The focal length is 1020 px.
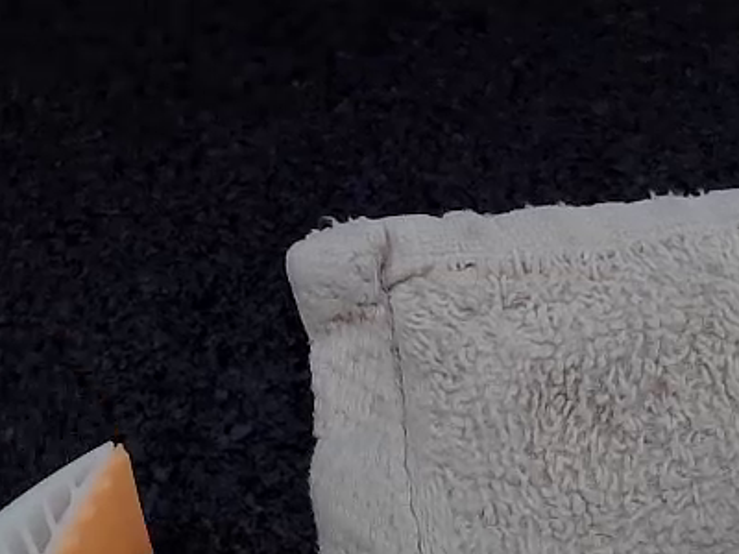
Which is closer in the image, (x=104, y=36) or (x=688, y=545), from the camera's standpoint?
(x=688, y=545)

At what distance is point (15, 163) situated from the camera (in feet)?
0.48

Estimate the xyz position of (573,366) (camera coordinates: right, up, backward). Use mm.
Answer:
(25, -11, -124)

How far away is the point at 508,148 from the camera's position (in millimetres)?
144

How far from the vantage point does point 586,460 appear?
11.8cm

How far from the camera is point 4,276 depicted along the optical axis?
0.447 ft

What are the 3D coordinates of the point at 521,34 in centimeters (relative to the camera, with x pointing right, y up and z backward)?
(2.4, 3.9, -15.7)

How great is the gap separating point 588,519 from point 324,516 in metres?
0.03

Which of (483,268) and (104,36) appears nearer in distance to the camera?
(483,268)

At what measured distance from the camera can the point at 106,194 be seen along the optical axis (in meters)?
0.14

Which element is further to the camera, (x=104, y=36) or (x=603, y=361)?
(x=104, y=36)

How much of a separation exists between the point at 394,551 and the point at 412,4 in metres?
0.09

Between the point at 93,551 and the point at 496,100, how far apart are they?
0.09 metres

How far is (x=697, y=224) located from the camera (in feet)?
0.44

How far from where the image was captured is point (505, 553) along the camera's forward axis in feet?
0.37

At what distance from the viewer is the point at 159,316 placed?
13.2 centimetres

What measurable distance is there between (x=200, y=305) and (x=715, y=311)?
68 millimetres

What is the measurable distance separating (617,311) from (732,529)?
0.03 meters

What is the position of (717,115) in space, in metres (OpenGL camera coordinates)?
(0.052, 0.025, -0.147)

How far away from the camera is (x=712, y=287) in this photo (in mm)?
129

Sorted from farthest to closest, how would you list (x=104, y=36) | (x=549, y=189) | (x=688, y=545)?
(x=104, y=36) > (x=549, y=189) > (x=688, y=545)

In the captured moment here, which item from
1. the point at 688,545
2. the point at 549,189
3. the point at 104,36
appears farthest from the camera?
the point at 104,36

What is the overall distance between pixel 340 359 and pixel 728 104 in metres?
0.07
